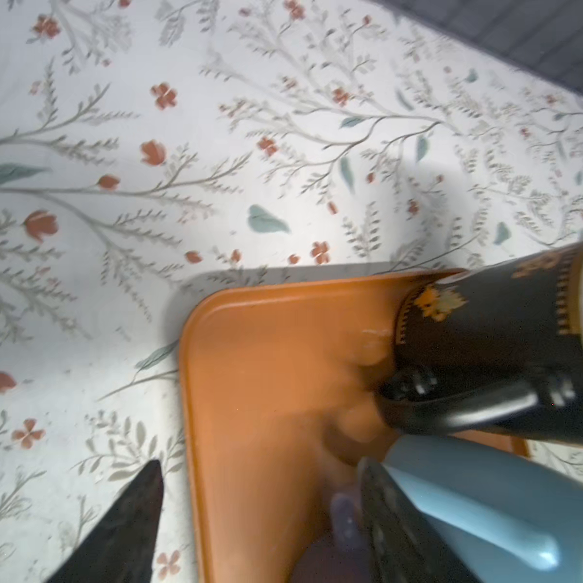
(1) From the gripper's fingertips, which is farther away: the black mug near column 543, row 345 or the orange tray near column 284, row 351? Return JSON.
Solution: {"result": "black mug"}
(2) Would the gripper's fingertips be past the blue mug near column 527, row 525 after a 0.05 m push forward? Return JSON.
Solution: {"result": true}
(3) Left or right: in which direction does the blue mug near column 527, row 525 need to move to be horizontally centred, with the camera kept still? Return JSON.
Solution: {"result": "left"}
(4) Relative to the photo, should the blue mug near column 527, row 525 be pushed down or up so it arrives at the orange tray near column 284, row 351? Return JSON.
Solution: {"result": "up"}
